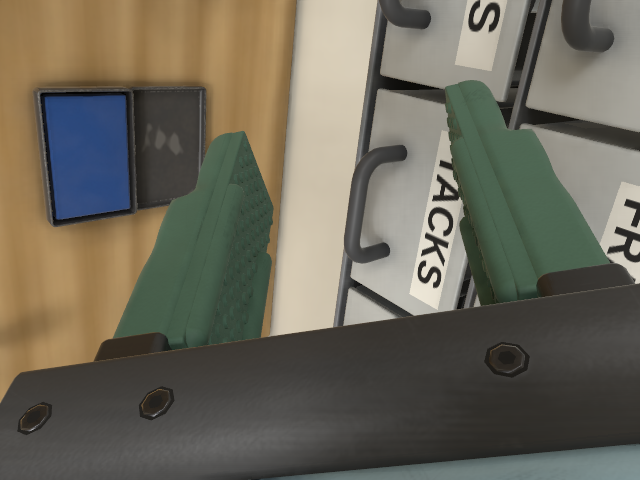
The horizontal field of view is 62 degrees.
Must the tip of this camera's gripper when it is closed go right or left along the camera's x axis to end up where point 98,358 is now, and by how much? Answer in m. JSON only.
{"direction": "left", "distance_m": 0.046}

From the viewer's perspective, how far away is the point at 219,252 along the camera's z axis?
0.354 ft

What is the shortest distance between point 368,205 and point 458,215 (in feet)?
0.185

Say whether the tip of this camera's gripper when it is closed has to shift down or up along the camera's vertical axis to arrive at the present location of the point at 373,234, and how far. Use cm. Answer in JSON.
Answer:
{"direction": "down", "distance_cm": 2.2}

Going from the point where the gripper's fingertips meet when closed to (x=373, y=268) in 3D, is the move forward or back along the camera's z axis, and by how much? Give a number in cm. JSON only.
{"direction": "forward", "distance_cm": 13.6}

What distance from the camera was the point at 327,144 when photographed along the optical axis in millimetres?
537

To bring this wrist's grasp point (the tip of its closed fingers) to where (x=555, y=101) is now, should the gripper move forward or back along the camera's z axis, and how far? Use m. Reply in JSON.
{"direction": "forward", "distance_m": 0.046}

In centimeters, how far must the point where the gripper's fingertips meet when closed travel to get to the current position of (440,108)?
10.1

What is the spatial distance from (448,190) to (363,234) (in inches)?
2.44

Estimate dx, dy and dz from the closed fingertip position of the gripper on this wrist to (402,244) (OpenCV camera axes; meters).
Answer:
(0.033, 0.027, 0.117)

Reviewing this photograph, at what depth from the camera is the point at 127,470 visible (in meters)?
0.061

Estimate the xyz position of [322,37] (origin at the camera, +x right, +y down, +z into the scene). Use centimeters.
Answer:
(0.2, -19.6, 51.3)

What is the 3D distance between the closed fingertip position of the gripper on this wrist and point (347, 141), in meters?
0.370

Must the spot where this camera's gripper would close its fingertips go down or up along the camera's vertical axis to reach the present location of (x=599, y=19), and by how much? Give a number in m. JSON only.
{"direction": "up", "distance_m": 0.050}

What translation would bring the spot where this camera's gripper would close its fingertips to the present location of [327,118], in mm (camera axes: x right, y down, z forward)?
(-2, -96, 378)

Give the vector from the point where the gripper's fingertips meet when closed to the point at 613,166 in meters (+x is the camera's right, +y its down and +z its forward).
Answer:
(0.094, -0.001, 0.035)

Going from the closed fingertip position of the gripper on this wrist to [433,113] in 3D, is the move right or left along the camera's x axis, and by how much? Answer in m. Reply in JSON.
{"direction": "right", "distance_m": 0.042}

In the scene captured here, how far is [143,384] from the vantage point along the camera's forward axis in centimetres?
7.1

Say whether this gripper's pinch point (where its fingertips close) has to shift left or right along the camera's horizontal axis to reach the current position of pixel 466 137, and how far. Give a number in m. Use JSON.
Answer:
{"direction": "right", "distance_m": 0.023}

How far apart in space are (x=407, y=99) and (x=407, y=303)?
0.102 m
